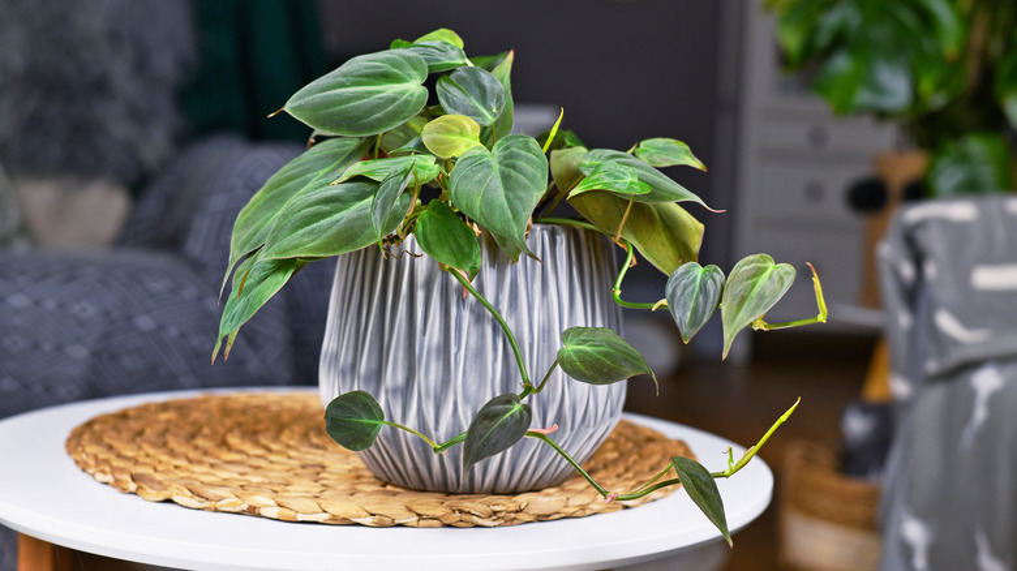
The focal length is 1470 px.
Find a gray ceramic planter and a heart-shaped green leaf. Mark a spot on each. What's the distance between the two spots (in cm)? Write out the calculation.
Gray ceramic planter: at (471, 356), depth ≈ 81.3 cm
Heart-shaped green leaf: at (286, 189), depth ≈ 84.0 cm
Offset across the image ≈ 14.2 cm
Depth offset = 84.0 − 81.3 = 2.7 cm
Distance = √(offset across the image² + depth offset²) = √(14.2² + 2.7²) = 14.5 cm
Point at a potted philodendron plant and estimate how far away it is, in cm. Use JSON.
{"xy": [479, 275], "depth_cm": 81.9}
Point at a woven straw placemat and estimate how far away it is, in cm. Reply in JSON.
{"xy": [322, 471], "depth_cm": 90.5}
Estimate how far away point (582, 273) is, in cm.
85.2
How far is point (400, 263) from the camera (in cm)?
82.4
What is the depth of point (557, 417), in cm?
82.9
